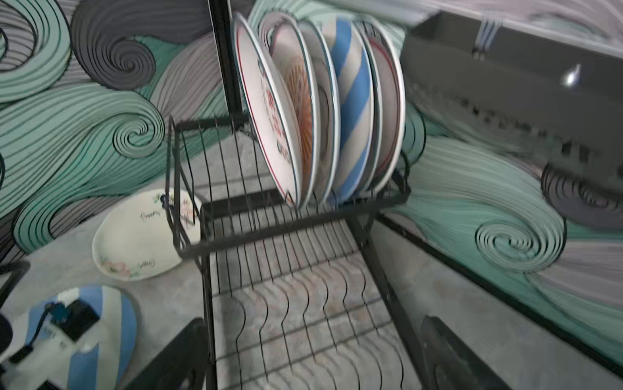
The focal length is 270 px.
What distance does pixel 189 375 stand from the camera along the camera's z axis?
2.93 inches

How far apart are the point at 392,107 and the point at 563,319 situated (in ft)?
1.717

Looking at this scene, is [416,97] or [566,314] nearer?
[416,97]

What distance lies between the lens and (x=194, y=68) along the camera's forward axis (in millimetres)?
635

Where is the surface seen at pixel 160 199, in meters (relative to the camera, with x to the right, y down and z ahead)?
(-0.330, 0.008, 0.589)

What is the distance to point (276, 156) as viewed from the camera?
0.328m

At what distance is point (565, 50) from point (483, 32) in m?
0.083

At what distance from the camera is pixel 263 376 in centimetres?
40.6

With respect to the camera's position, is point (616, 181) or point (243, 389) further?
point (243, 389)

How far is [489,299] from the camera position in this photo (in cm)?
49.9

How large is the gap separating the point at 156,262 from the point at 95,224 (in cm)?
17.9

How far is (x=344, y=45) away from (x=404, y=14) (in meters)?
0.159

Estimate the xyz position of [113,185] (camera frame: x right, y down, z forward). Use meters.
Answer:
(-0.459, -0.021, 0.623)

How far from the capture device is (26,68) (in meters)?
0.422

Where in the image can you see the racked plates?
[280, 117]

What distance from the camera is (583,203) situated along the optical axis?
1.243 feet

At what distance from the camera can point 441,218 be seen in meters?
0.548
